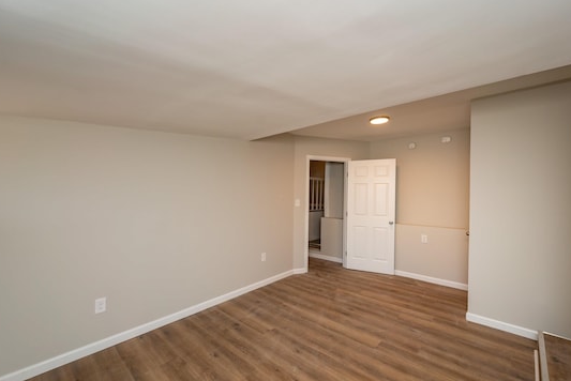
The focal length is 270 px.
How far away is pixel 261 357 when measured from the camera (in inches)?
86.7

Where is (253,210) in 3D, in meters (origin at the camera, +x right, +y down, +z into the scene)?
(-0.46, 0.28, 3.70)

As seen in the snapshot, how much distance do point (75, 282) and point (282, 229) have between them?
2.64 metres

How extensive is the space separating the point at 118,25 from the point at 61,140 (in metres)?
1.71

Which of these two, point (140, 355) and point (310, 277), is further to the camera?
point (310, 277)

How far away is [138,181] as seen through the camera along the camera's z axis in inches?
103

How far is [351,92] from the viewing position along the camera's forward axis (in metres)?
1.84

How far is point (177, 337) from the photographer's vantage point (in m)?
2.49

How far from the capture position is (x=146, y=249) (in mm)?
2651

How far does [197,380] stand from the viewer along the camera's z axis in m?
1.93

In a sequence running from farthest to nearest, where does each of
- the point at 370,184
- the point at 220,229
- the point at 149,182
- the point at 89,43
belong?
the point at 370,184
the point at 220,229
the point at 149,182
the point at 89,43

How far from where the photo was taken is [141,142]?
2.65 meters

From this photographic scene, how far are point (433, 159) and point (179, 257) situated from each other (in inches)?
157

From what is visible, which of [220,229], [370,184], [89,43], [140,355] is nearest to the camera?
[89,43]

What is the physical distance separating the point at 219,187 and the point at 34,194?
171 centimetres

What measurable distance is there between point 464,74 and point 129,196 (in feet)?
9.31

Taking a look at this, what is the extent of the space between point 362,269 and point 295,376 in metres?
2.96

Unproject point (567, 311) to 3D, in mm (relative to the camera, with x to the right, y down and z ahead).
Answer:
(2467, 1074, 2404)

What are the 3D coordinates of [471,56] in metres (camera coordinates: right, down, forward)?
(0.93, -0.67, 1.39)

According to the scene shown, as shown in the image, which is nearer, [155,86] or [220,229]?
[155,86]

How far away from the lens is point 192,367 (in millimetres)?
2070

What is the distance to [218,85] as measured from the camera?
1639mm

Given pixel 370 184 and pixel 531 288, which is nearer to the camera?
pixel 531 288
